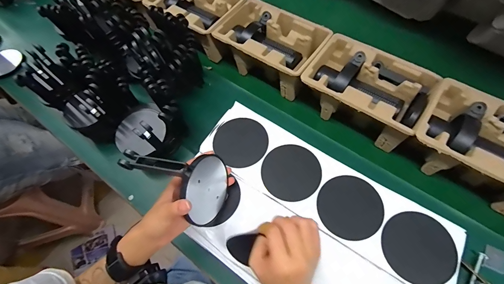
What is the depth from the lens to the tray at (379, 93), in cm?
54.4
